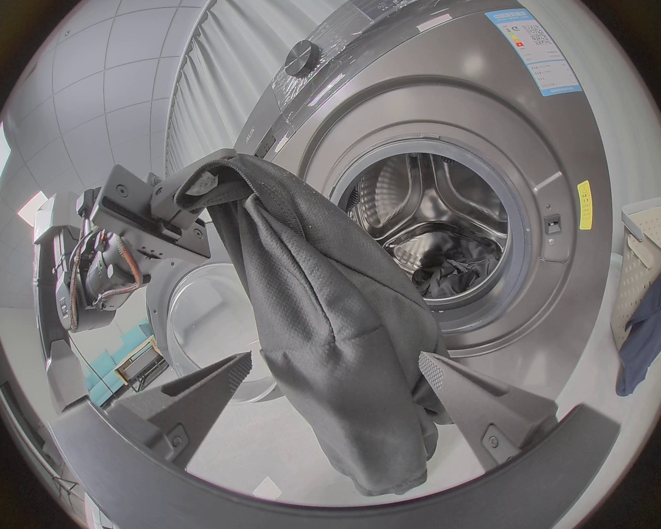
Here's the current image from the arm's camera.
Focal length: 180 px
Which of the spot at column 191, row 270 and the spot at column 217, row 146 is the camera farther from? The spot at column 217, row 146 is further away.
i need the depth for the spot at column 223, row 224 I'd say 122 mm.
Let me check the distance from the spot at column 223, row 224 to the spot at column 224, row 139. roughly 1518 mm
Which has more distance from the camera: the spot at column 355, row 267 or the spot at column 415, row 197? The spot at column 415, row 197 is the farther one.
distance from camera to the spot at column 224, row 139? The depth is 1073 mm.
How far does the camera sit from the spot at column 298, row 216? The spot at column 298, row 216 sits about 101 mm away.
